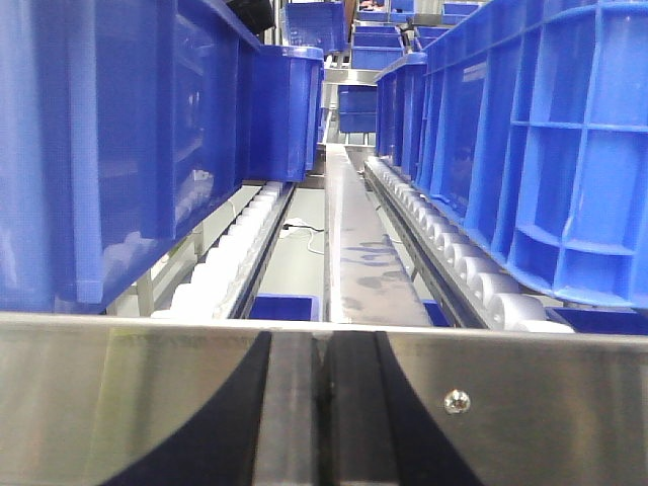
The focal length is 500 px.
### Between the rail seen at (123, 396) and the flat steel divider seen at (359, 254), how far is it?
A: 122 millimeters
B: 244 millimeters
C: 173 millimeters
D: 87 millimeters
C: 173 millimeters

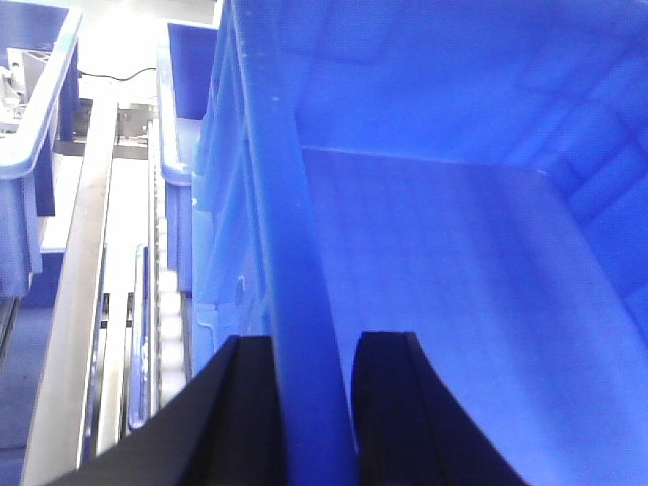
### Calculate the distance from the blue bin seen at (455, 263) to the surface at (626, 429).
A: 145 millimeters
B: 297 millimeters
A: 145 millimeters

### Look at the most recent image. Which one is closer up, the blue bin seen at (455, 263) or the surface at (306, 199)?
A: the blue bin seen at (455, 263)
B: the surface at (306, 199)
B: the surface at (306, 199)

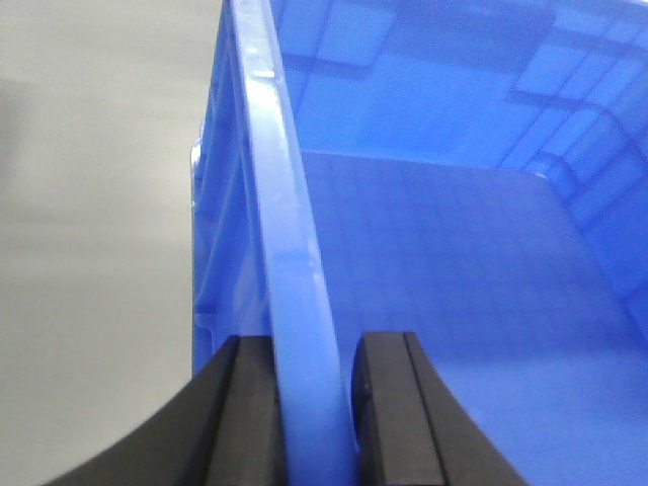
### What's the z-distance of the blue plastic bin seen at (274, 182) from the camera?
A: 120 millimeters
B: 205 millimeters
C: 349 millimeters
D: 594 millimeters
A: 120 millimeters

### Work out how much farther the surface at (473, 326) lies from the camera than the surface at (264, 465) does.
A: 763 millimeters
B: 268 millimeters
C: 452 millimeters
B: 268 millimeters

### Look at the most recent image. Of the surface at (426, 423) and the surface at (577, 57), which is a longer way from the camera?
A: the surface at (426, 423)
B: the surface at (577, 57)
B: the surface at (577, 57)

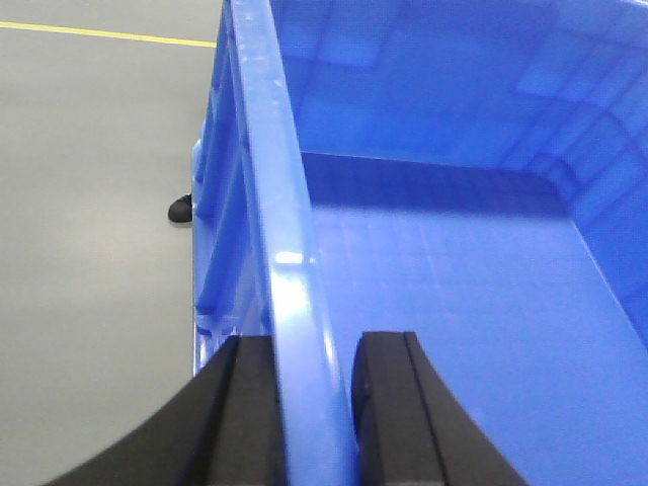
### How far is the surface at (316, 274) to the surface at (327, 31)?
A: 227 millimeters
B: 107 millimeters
A: 227 millimeters

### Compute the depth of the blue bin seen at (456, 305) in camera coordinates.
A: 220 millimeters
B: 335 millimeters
B: 335 millimeters

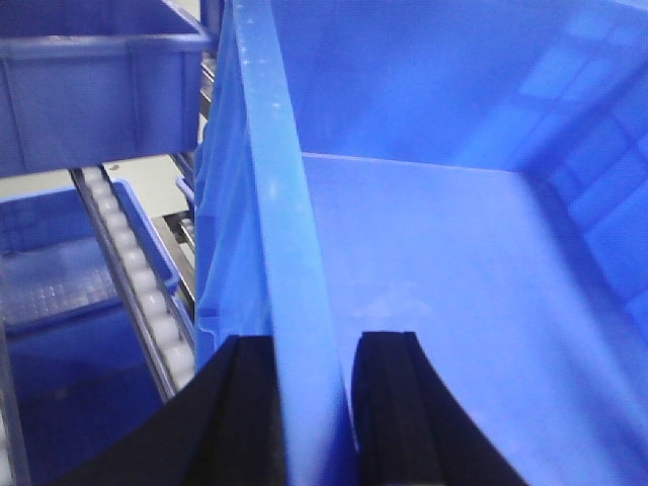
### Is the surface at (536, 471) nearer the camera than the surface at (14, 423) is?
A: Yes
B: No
A: Yes

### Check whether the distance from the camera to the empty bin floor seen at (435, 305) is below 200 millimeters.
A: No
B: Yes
A: No

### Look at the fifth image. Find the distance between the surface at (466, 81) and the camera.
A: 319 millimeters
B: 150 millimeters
A: 319 millimeters

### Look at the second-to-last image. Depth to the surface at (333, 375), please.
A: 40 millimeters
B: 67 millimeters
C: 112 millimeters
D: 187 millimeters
C: 112 millimeters

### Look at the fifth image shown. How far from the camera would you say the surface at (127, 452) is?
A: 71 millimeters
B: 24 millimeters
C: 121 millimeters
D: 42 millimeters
A: 71 millimeters

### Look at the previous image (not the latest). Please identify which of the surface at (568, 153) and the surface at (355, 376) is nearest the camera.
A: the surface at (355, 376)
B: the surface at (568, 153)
A: the surface at (355, 376)

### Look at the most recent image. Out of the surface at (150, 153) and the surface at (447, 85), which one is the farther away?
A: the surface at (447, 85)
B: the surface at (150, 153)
B: the surface at (150, 153)

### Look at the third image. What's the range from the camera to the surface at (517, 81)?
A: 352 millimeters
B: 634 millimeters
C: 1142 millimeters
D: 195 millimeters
A: 352 millimeters

